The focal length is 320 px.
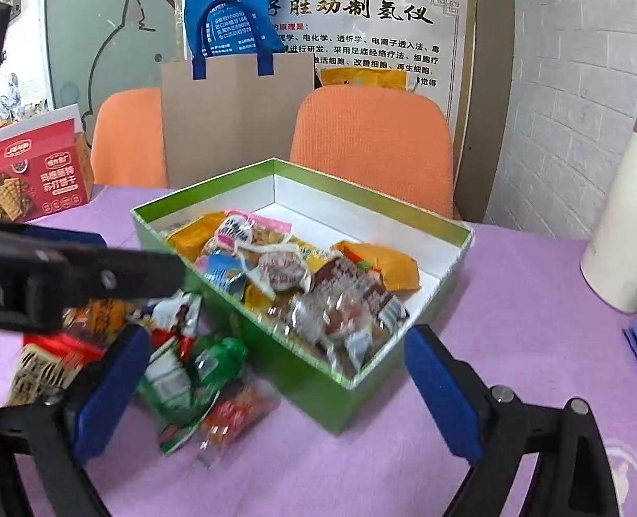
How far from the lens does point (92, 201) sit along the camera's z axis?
0.445 metres

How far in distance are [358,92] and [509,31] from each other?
0.592 metres

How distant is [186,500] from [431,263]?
11.87 inches

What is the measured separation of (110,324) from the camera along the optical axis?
208 millimetres

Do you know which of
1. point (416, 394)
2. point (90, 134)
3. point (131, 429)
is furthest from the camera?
point (90, 134)

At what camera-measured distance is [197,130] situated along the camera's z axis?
0.758 meters

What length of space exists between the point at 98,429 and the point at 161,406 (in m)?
0.120

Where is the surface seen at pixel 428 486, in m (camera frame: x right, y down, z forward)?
(0.076, 0.145, 0.159)

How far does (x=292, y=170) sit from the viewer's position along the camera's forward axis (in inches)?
15.88

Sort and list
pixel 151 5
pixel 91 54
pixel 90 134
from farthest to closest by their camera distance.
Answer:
pixel 90 134
pixel 91 54
pixel 151 5

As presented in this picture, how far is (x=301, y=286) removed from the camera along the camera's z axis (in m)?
0.230

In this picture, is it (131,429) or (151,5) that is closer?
(131,429)

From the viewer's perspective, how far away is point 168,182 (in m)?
0.847

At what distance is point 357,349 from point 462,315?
0.162 m

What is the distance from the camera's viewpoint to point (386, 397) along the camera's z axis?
0.710ft

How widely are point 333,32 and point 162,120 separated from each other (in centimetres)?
56.8

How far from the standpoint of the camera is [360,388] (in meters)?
0.162

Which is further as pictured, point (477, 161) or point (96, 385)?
point (477, 161)

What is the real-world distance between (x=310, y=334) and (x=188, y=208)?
23.6cm

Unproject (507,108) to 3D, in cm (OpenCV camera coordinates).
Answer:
(61.5, -45.1, 80.7)

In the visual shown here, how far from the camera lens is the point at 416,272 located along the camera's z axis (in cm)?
30.8

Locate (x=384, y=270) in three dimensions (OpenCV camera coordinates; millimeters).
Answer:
(58, 10, 276)

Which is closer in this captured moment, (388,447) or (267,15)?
(388,447)
